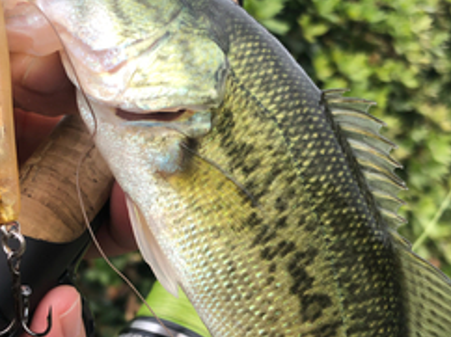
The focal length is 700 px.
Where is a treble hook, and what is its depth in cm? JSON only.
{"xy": [17, 287], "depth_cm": 17.6}
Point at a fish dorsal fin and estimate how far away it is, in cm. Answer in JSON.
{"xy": [418, 278], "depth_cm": 20.8}
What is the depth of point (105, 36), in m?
0.18
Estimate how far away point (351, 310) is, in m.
0.20
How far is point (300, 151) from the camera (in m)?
0.19
